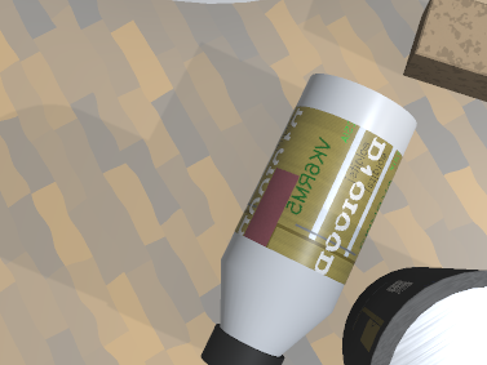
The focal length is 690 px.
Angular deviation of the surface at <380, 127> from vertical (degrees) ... 64
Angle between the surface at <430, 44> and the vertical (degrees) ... 90
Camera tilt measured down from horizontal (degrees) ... 82
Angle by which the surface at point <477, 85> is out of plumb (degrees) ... 0
